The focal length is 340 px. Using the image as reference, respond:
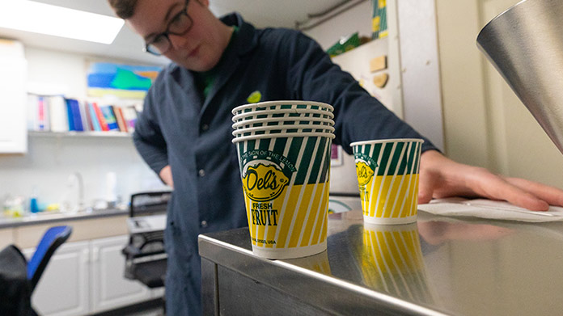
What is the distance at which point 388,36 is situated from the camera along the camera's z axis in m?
1.28

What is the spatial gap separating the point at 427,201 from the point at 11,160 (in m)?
3.68

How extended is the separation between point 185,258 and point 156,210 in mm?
2070

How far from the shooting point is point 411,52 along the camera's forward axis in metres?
1.17

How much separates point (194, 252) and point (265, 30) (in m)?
0.74

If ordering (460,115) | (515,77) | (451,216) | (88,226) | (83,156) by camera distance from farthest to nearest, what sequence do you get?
1. (83,156)
2. (88,226)
3. (460,115)
4. (451,216)
5. (515,77)

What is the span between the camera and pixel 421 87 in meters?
1.14

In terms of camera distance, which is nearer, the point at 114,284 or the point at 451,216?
the point at 451,216

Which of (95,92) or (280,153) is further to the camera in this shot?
(95,92)

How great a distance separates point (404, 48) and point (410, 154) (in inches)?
34.4

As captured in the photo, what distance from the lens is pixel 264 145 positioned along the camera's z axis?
325 mm

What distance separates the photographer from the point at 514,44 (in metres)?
0.29

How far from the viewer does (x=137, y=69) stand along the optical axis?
150 inches

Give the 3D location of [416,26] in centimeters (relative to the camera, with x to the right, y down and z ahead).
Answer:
(47, -45, 115)

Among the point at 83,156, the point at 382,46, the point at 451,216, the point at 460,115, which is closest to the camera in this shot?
the point at 451,216

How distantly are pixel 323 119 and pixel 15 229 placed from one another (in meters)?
3.08

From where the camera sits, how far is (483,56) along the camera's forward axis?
96cm

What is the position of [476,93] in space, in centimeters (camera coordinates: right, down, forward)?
(58, -19, 97)

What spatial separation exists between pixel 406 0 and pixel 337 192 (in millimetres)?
885

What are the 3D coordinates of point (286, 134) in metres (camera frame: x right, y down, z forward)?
(0.01, -0.02, 0.31)

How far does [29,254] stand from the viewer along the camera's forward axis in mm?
2706

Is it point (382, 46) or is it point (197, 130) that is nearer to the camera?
point (197, 130)

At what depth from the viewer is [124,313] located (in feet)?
9.95
